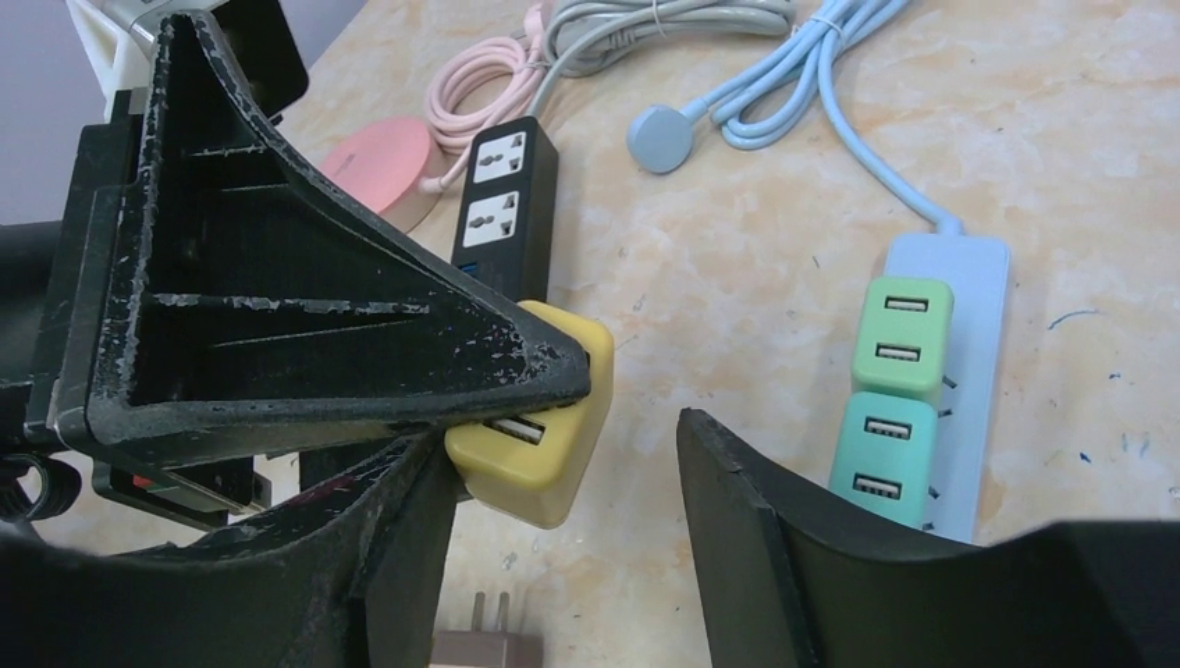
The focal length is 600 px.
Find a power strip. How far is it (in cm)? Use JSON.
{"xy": [965, 260], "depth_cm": 23.9}
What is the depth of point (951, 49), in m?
0.33
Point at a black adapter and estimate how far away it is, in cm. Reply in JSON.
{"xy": [509, 188], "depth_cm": 36.0}
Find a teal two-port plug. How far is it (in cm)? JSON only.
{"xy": [878, 479], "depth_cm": 17.0}
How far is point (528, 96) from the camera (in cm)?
43.1
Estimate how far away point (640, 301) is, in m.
0.32
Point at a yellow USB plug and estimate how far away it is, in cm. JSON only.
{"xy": [518, 455], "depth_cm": 11.8}
